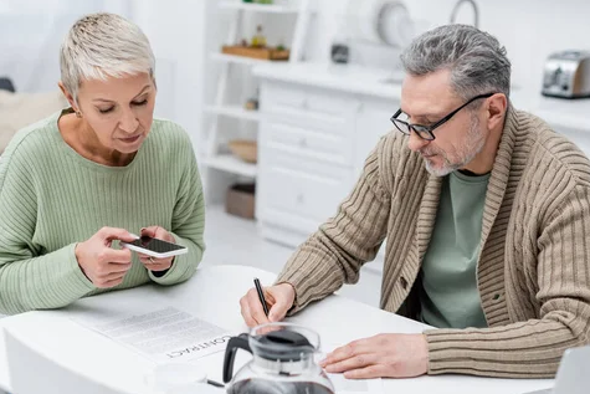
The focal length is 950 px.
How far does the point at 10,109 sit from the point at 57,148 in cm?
282

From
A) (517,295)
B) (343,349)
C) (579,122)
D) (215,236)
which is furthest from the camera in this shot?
(215,236)

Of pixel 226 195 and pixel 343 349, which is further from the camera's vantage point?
pixel 226 195

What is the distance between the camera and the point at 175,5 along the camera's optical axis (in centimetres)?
532

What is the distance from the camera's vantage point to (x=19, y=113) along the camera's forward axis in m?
4.53

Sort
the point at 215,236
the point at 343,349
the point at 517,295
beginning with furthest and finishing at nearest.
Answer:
the point at 215,236
the point at 517,295
the point at 343,349

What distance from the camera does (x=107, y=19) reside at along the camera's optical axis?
186 centimetres

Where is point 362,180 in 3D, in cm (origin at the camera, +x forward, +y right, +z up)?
(210, 15, 4)

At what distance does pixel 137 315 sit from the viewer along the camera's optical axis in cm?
181

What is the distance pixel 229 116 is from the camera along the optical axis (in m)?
5.27

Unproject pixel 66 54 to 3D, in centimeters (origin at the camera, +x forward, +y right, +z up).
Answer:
(185, -45, 28)

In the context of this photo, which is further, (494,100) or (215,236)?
(215,236)

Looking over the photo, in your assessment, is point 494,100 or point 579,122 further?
point 579,122

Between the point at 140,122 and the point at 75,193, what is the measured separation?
0.65 ft

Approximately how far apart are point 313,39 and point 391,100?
121 centimetres

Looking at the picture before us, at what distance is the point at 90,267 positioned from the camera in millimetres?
1738

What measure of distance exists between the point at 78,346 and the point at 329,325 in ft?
1.53

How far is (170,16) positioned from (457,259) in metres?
3.72

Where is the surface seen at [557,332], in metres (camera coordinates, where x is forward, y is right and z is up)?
(1.61, 0.45, -0.23)

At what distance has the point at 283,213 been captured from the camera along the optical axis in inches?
185

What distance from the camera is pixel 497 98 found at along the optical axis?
1833mm

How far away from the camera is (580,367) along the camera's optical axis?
3.98 feet

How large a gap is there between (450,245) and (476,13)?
246 cm
